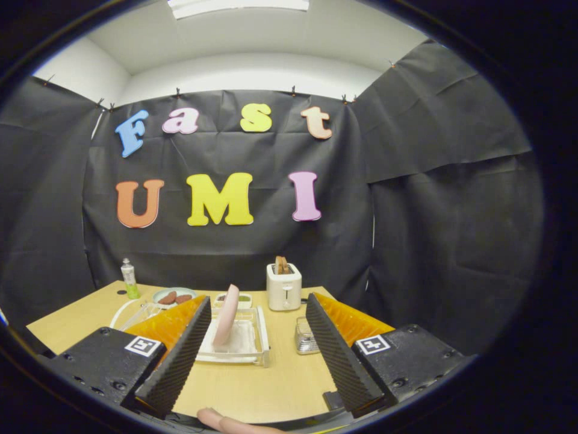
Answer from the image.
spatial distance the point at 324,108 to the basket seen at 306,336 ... 145.5 centimetres
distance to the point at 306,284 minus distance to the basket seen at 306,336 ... 67.6 centimetres
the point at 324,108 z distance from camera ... 116.0 centimetres
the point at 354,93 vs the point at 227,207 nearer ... The point at 227,207
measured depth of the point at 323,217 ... 111.9 centimetres
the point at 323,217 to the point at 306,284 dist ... 45.4 centimetres
